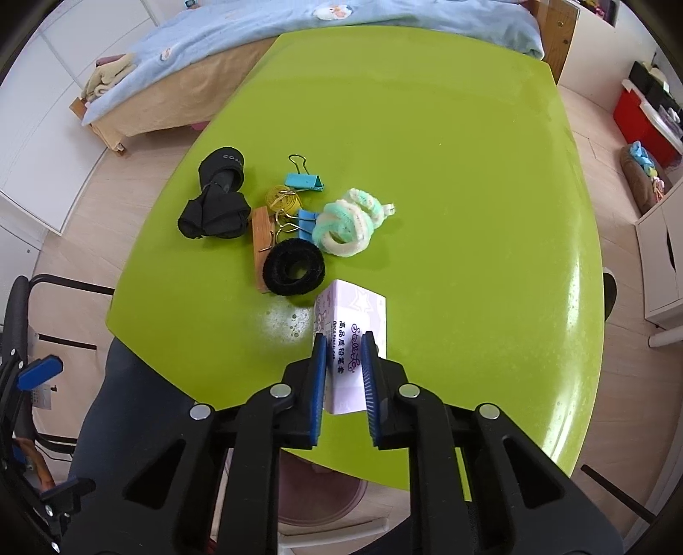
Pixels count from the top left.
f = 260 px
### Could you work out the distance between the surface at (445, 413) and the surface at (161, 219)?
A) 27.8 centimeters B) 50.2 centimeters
A) 27.8 centimeters

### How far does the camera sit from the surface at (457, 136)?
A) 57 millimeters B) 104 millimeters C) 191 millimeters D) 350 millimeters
C) 191 millimeters

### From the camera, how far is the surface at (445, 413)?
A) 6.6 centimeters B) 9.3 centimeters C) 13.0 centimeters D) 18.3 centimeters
A) 6.6 centimeters

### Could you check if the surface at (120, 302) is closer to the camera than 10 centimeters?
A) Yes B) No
B) No

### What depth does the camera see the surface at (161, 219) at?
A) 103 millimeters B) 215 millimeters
B) 215 millimeters

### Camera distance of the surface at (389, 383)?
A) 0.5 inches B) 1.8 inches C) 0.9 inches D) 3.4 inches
D) 3.4 inches

